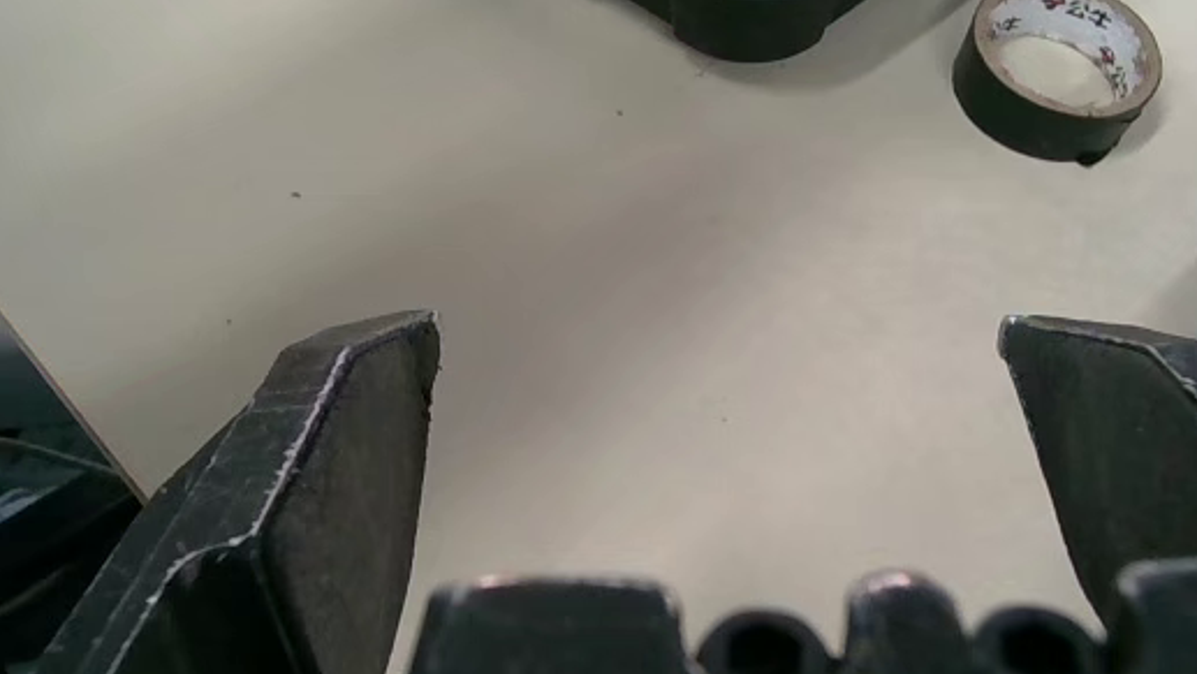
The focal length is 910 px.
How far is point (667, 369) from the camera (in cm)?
20.0
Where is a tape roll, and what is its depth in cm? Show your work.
Location: (1075, 128)
Opposite edges: (969, 34), (1147, 106)
Span in pixels = √((1147 − 969)² + (106 − 34)²) = 192 px
Physical span ≈ 4.8 cm
Depth = focal length × physical span ÷ span in pixels = 910 × 4.8 ÷ 192 = 22.8 cm
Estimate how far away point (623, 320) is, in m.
0.206
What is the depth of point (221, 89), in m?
0.236
